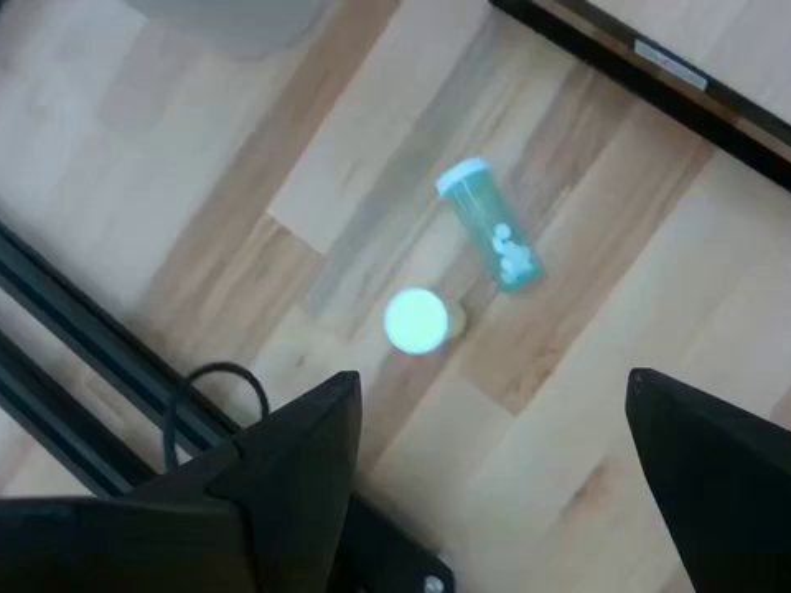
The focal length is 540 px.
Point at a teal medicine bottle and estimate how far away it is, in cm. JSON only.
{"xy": [493, 226], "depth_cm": 25.8}
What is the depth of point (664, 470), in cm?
9.1
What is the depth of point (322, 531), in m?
0.083
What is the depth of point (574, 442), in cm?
26.0
